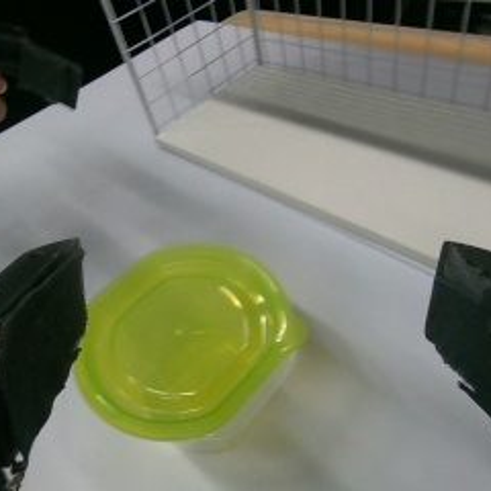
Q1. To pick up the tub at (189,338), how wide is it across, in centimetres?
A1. Something like 10.0 cm.

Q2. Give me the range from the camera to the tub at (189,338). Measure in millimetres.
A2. Somewhere near 208 mm.

